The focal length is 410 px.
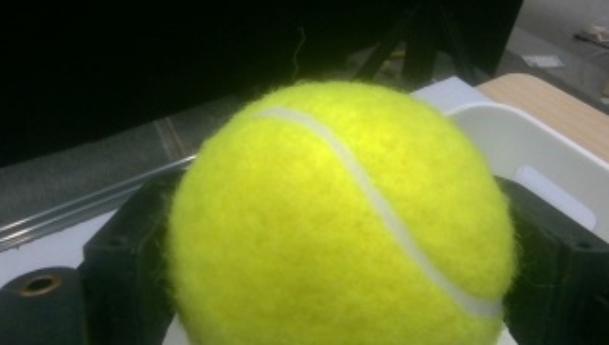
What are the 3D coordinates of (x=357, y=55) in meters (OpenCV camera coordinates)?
(0.188, -0.419, 1.469)

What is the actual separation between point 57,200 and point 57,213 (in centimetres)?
5.5

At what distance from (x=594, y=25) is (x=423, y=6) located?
1100 mm

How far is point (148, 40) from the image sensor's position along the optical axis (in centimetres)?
96.6

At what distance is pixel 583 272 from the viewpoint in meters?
0.07

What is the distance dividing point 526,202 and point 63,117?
1.15 m

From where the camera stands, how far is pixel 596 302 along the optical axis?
0.07 m

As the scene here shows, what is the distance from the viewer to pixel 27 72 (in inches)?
35.32

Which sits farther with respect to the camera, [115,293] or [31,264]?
[31,264]

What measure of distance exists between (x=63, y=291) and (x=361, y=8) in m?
1.24

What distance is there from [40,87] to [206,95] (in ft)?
1.35

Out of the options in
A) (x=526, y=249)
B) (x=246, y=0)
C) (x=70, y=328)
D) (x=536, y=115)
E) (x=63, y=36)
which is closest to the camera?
(x=70, y=328)

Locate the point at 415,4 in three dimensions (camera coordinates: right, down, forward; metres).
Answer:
(0.338, -0.513, 1.252)

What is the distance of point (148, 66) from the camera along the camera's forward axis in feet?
3.33

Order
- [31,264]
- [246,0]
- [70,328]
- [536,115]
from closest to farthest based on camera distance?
[70,328] < [31,264] < [536,115] < [246,0]

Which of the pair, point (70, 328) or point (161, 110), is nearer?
point (70, 328)

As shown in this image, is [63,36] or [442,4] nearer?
[63,36]

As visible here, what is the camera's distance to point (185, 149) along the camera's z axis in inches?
49.51

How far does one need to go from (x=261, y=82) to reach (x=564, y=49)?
131.2 cm

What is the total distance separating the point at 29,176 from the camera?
1.18 metres

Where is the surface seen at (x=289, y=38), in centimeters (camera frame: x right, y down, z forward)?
(-4.4, -38.1, 115.9)

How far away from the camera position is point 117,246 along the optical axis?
0.07 meters

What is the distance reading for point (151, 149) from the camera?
1.26 meters
